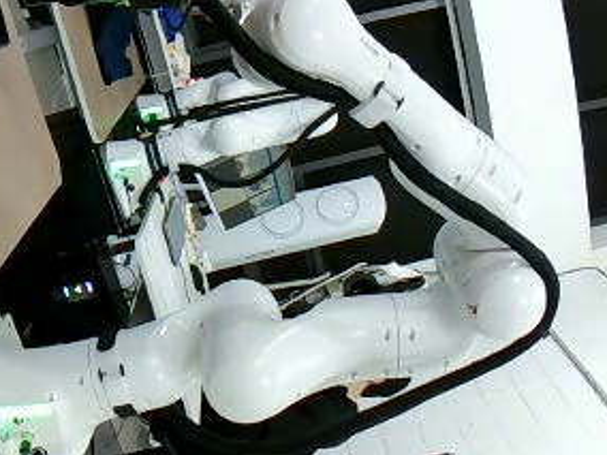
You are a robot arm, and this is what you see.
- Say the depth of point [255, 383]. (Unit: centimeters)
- approx. 87.5 centimeters
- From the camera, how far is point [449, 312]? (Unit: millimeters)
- approx. 876 millimeters
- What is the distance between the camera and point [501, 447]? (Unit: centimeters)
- approx. 355.8 centimeters
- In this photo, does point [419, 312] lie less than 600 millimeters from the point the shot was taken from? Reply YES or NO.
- NO
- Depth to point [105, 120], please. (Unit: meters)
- approx. 2.029 meters
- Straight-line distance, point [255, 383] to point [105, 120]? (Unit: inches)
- approx. 52.5 inches
